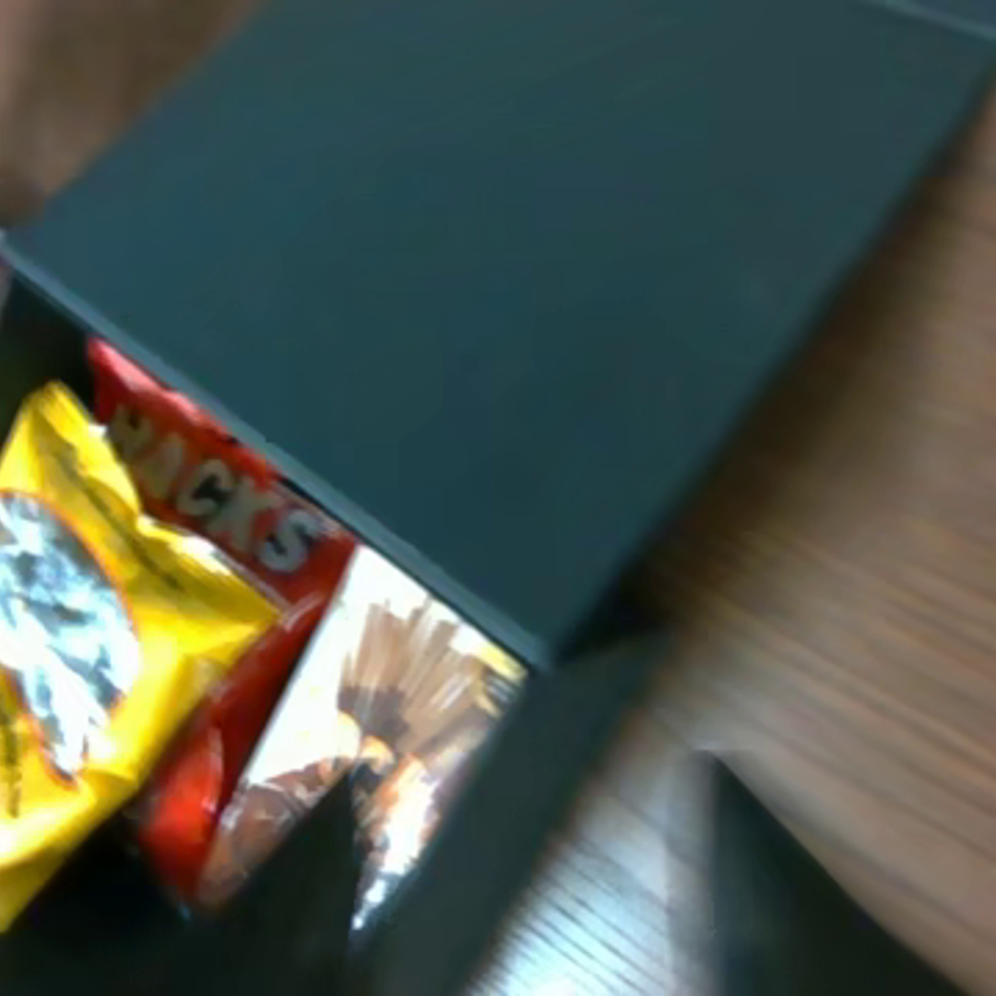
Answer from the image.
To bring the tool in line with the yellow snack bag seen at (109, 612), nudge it left.
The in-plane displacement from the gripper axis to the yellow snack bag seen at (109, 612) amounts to 115 millimetres to the left and 62 millimetres down.
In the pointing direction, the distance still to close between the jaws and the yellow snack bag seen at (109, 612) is 139 millimetres.
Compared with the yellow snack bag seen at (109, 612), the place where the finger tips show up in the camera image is lower.
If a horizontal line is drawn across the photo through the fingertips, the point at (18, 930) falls below it.
